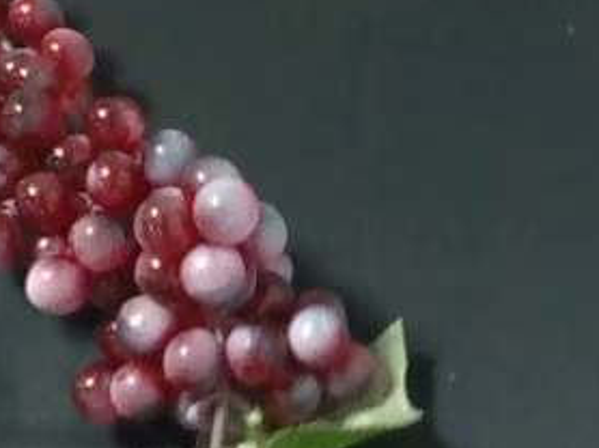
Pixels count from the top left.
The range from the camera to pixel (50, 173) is 428 millimetres.
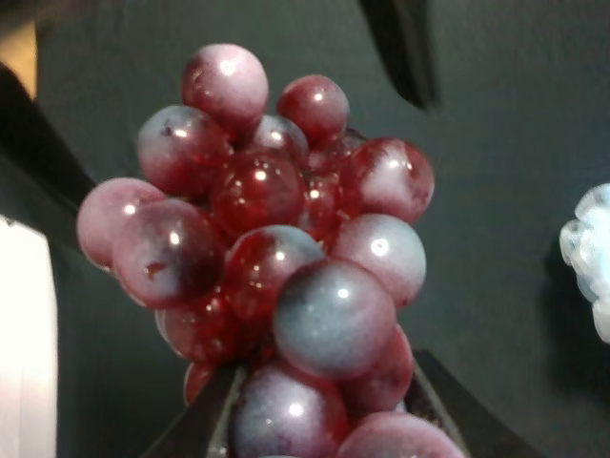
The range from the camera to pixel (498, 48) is 494 millimetres.
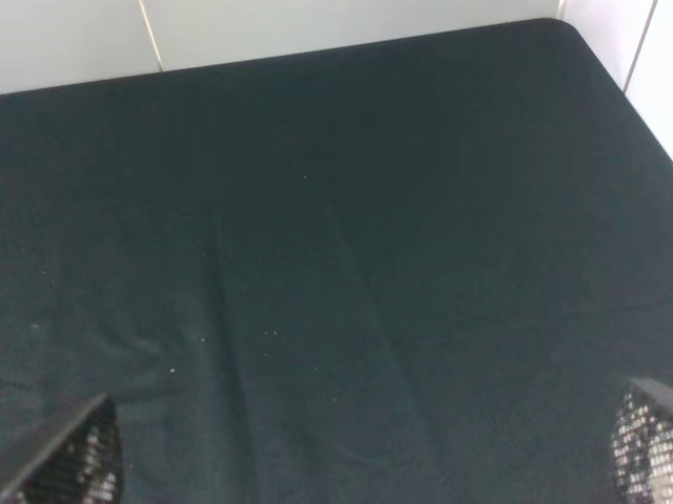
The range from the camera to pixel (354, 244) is 487 millimetres.
